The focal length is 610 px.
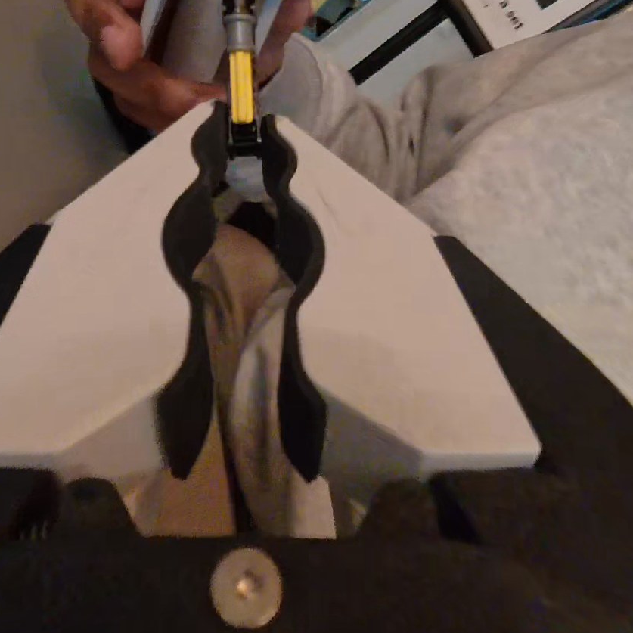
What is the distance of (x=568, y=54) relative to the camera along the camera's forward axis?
1.094 ft

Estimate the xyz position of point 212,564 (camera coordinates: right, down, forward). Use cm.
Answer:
(-0.9, 2.0, 5.7)

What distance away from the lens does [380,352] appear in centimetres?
8.0

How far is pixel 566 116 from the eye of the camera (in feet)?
0.968

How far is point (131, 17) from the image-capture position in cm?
18.6

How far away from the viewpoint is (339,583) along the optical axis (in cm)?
5.8

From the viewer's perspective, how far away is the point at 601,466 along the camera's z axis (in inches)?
2.84

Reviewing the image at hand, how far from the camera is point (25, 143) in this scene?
0.696 ft

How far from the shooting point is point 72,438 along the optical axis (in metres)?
0.068

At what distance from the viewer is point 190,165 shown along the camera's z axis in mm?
104
